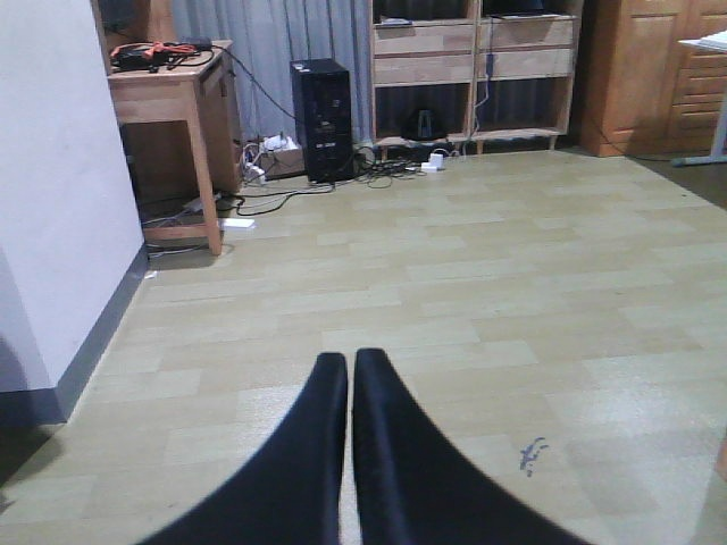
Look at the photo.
Question: From where the camera sits, does the spot at pixel 603,220 lie nearer than the spot at pixel 231,200?
Answer: yes

Question: How far do you reckon the spot at pixel 603,220 is from the spot at pixel 484,494? Measure in m. Leave out the unit.
Answer: 2.42

Question: Of the spot at pixel 603,50 and the spot at pixel 25,38, which sits deeper in the scene?
Answer: spot at pixel 603,50

Question: Let me know the depth of the spot at pixel 484,494. Measure in m. Leave out the unit.
Answer: 0.07

Question: Compute the depth of the spot at pixel 601,461 in camera coordinates. Measure in m. Leave out the unit.
Answer: 1.17

Question: Roughly how far is the spot at pixel 25,38 from the spot at pixel 601,461 in the actual scene? Measure in m. Leave out the unit.
Answer: 1.54

Question: What depth does the camera see the spot at pixel 352,209 at? Measure in m. Leave out the unit.
Answer: 2.54

Question: Please determine how far apart the spot at pixel 231,200 and the spot at pixel 603,50 are. Measure in m. Leave out the unit.
Answer: 2.03

